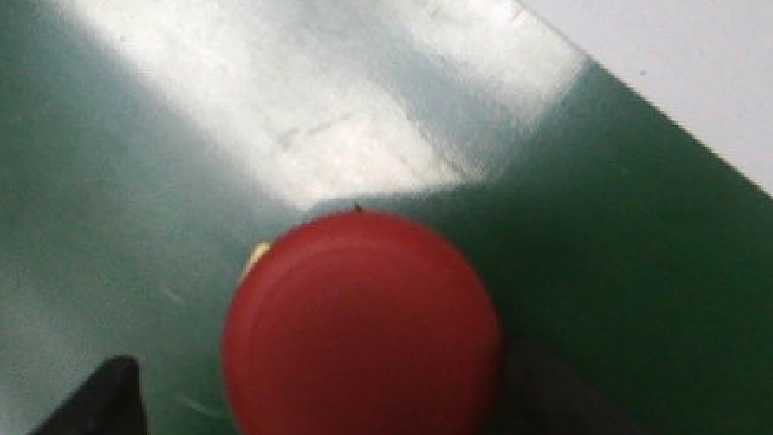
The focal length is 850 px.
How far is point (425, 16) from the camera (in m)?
0.190
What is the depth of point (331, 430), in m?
0.124
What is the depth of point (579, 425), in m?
0.089
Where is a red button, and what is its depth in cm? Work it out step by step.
Location: (361, 354)
Edge pixels: (236, 296), (486, 421)
Size in the image = sqrt((486 - 236)**2 + (421 - 296)**2) = 280 px
Actual size ~ 4.1 cm
Depth = focal length * actual size / size in the image = 850 * 4.1 / 280 = 12.4 cm
